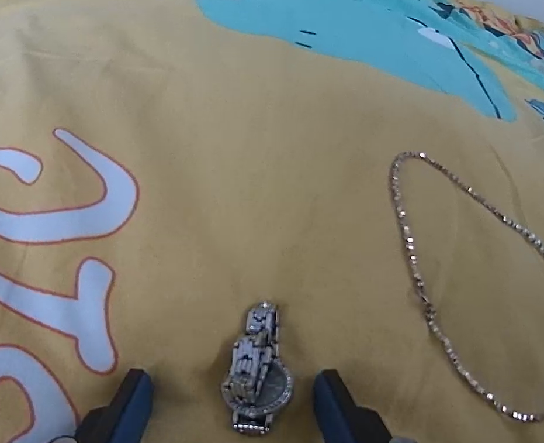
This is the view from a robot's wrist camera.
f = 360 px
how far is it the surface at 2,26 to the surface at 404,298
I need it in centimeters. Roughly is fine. The distance is about 43 cm.
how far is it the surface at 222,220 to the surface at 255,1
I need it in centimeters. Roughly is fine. The distance is about 29 cm.
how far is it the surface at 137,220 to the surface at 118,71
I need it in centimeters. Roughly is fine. The distance is about 12 cm.
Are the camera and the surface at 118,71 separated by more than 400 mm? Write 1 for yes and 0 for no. 0
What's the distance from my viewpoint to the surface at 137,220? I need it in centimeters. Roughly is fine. About 13 cm.
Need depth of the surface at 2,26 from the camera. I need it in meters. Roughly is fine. About 0.26 m from the camera.
